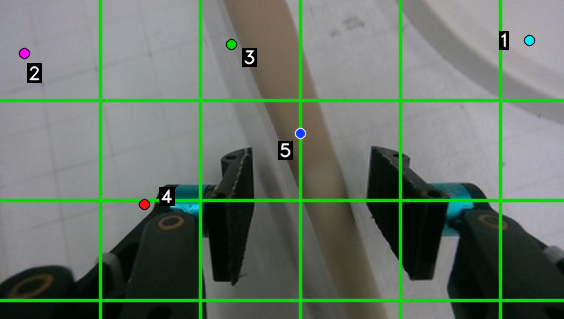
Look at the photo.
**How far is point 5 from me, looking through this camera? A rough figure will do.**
11 centimeters.

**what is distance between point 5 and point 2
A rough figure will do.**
12 centimeters.

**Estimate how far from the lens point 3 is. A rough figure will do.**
12 centimeters.

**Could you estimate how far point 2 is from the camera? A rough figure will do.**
12 centimeters.

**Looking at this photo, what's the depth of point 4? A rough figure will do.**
11 centimeters.

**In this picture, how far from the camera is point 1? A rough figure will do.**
11 centimeters.

